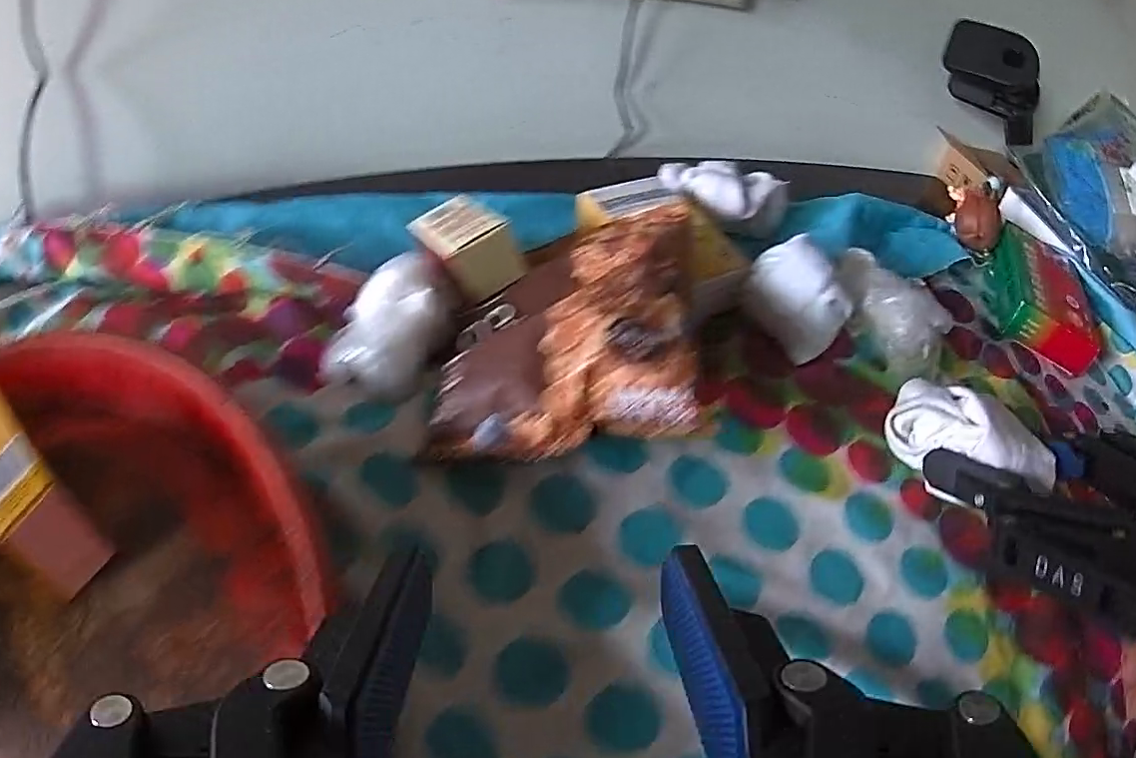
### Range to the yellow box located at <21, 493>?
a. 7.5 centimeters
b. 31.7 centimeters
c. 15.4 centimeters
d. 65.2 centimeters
c.

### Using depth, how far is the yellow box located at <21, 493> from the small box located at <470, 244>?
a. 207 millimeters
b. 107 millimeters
a.

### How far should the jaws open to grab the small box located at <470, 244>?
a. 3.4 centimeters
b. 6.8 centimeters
a.

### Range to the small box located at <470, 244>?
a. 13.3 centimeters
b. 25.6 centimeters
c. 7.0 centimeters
b.

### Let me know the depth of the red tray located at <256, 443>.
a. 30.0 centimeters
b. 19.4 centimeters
b.

